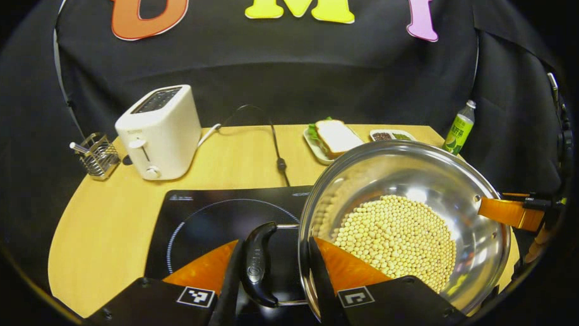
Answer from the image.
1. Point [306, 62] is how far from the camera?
0.540 metres
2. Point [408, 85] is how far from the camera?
0.619 metres
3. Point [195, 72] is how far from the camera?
0.492 metres
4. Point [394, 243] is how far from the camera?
0.184 metres
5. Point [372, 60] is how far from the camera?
0.547 metres
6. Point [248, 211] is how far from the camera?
0.274 metres
